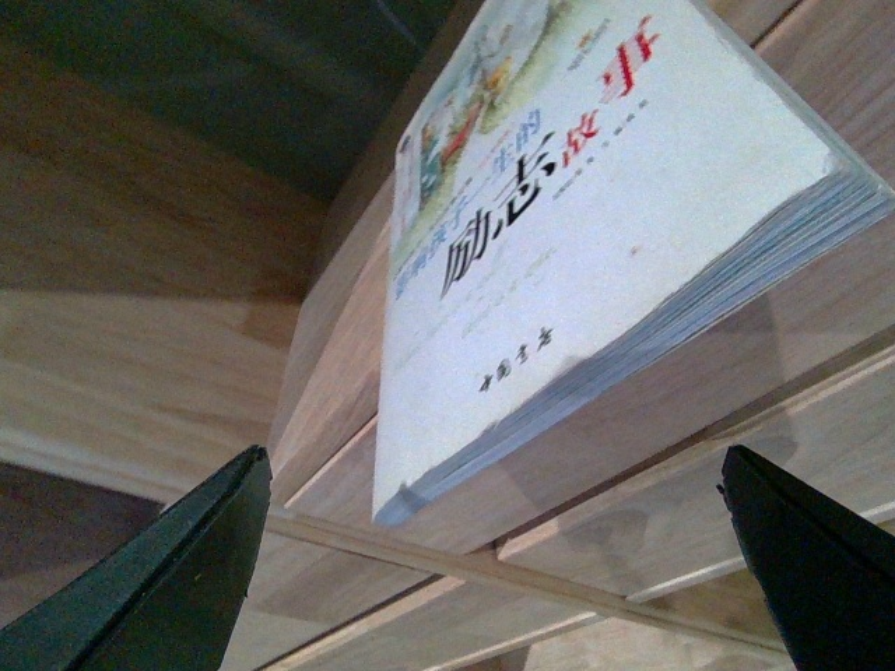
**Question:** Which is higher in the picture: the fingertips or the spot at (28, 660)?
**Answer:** the fingertips

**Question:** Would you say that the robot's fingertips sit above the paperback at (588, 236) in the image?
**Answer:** no

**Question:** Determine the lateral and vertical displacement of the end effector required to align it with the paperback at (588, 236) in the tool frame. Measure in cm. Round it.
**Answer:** 2cm right, 3cm up

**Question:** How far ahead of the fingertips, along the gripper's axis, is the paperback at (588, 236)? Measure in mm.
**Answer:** approximately 40mm

